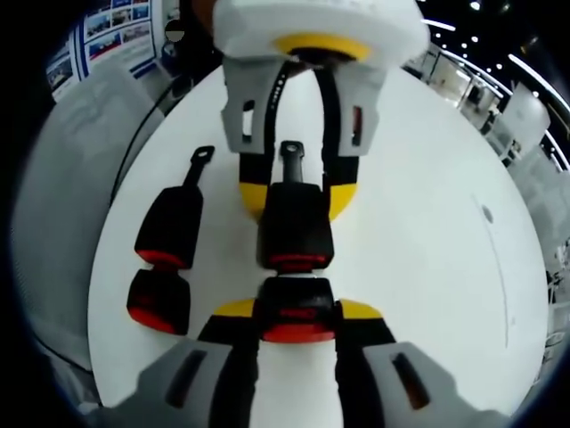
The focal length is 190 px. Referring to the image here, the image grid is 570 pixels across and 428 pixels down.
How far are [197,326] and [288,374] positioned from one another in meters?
0.078

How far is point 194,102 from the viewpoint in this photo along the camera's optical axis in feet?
0.954

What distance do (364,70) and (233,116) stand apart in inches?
3.13

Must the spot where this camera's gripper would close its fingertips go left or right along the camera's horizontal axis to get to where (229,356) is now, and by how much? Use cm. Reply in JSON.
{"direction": "left", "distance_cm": 2.6}

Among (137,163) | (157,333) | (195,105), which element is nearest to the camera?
(157,333)

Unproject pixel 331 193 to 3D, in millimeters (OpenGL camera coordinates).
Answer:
(30, 18, -134)

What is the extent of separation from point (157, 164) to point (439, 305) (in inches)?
14.73

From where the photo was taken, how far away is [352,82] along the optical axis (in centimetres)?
8.2

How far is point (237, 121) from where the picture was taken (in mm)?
97

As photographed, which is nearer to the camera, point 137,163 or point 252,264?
point 252,264

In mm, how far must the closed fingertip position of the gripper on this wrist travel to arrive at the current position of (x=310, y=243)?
45

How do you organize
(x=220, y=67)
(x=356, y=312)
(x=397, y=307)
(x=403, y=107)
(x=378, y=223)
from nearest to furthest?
(x=356, y=312) < (x=397, y=307) < (x=378, y=223) < (x=403, y=107) < (x=220, y=67)

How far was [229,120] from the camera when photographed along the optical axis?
0.317ft

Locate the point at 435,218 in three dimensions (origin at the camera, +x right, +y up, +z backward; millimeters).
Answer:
(186, 0, -189)

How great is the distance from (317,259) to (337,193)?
4.9 cm

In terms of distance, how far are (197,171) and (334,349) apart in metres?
0.214

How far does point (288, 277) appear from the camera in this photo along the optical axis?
0.123 metres

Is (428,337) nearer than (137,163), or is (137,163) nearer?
(428,337)

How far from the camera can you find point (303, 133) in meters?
0.243

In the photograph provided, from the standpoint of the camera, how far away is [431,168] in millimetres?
241

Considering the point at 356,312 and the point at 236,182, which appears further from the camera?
the point at 236,182

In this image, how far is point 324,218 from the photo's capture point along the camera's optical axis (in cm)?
14.0

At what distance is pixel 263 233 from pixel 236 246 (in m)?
0.034

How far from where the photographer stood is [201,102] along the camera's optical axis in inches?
11.45

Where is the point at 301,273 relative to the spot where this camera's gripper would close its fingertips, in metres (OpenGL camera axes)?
(0.004, 0.022, -0.004)

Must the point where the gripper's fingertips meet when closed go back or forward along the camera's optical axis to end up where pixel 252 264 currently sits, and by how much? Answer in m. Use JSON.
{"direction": "forward", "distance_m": 0.022}

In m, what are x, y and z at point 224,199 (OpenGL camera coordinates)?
(-0.065, 0.018, -0.178)
